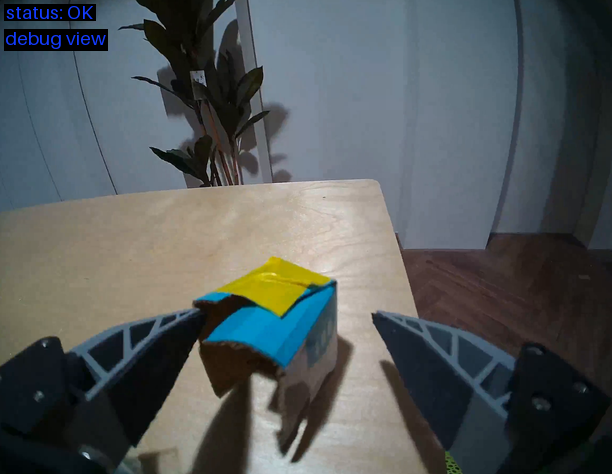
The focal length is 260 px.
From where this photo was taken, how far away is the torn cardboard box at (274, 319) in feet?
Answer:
0.3 feet
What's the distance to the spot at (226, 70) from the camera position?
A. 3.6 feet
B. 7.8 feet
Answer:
A
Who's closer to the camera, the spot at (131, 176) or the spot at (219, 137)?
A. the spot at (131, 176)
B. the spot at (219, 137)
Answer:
B
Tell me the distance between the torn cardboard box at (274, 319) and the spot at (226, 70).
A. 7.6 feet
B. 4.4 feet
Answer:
B
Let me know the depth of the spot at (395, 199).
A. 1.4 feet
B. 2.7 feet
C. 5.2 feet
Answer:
C
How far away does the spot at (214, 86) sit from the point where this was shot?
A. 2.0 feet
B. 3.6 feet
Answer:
B
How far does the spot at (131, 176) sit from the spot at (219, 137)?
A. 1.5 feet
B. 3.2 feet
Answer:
B
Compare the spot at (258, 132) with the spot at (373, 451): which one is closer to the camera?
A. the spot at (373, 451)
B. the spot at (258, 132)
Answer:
A
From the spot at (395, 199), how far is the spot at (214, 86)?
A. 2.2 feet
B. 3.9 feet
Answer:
B
